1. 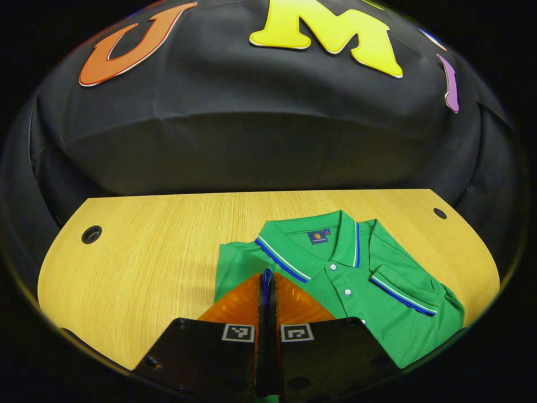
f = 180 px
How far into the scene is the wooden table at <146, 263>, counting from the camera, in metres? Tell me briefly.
Depth: 0.182 m.
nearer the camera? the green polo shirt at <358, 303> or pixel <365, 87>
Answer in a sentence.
Pretty sure it's the green polo shirt at <358, 303>.
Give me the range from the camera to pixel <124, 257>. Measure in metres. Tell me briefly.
Somewhere near 0.181 m.
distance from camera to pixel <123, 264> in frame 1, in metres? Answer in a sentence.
I'd say 0.170 m.
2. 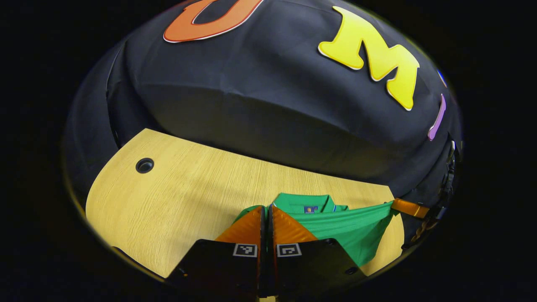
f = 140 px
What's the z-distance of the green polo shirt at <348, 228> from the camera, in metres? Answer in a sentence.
The depth is 0.200 m.
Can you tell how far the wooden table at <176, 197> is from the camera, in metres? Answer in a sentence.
That's 0.199 m.
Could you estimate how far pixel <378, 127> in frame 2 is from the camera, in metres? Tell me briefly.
Estimated at 0.244 m.
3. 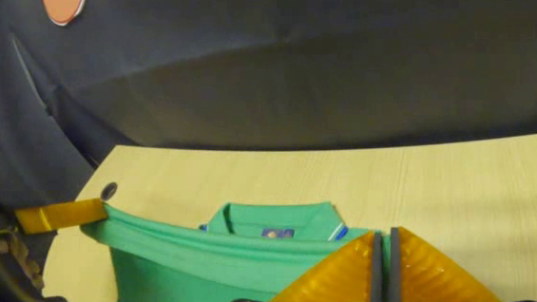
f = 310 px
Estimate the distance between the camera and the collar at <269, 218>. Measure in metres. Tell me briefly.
0.351 m.
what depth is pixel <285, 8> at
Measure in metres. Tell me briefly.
0.256 m, roughly.
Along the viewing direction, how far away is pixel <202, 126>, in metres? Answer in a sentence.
It's roughly 0.470 m from the lens.
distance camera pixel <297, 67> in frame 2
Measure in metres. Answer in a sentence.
It's about 0.192 m away.
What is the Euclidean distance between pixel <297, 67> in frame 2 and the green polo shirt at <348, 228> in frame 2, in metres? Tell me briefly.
Somewhere around 0.374 m.
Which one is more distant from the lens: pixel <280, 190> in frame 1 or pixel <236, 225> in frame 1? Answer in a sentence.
It's pixel <280, 190> in frame 1.
